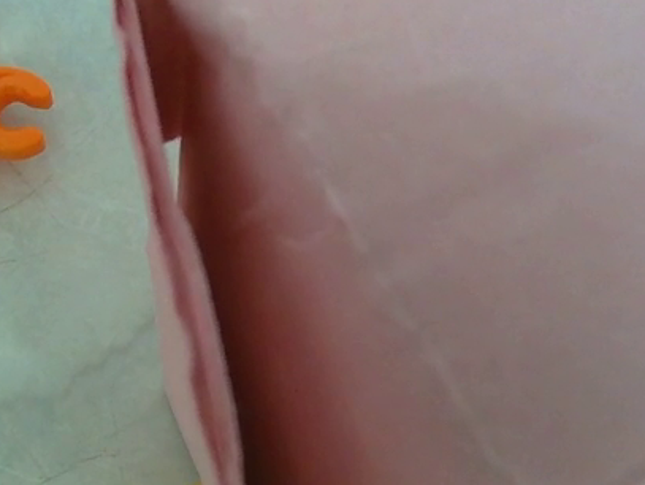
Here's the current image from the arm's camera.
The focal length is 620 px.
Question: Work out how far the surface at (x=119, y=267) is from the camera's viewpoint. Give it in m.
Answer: 0.128 metres

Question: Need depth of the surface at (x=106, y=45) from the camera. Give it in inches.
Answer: 5.6 inches

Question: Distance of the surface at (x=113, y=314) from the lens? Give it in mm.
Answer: 125 millimetres

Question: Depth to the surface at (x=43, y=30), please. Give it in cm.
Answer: 13.8 centimetres

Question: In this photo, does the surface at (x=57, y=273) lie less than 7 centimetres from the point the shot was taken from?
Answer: no

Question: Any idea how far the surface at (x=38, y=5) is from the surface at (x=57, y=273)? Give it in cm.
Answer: 6.4 centimetres

